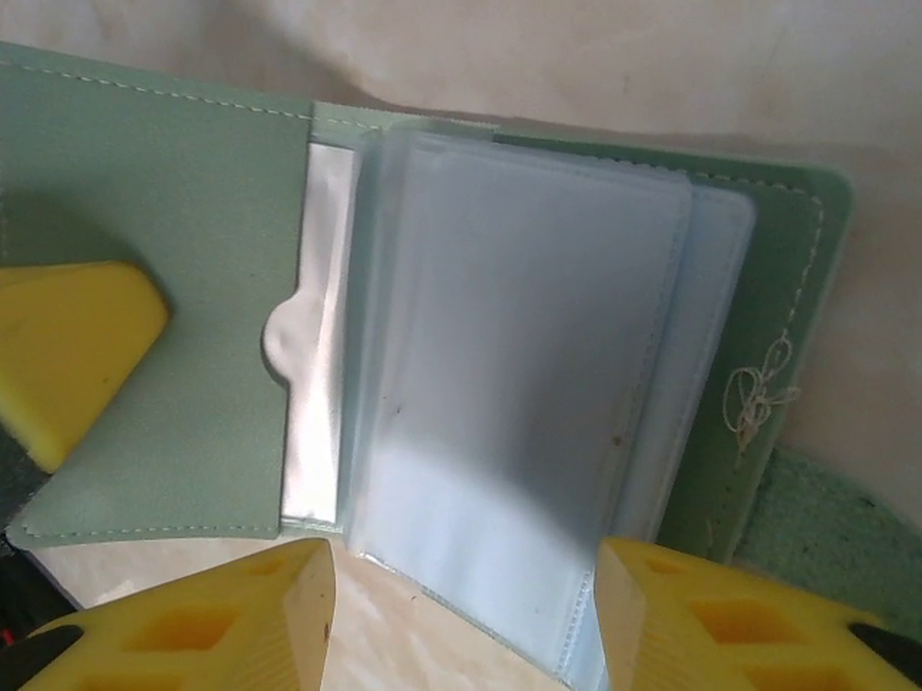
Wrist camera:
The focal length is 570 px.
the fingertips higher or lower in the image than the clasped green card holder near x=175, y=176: lower
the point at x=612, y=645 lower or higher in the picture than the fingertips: lower
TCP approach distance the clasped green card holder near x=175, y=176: 5 cm
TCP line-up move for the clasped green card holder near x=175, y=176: 6 cm left; 5 cm up
